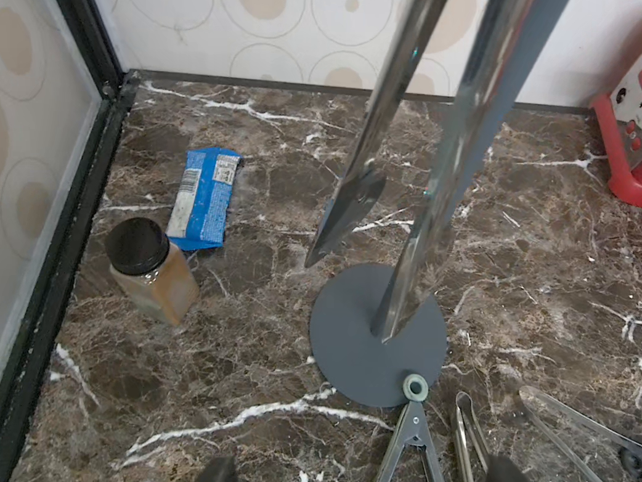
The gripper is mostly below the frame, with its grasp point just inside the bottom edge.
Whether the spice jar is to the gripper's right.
No

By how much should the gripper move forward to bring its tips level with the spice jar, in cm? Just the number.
21.1

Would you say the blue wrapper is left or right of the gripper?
left

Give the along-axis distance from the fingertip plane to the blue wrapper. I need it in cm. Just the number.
32.9

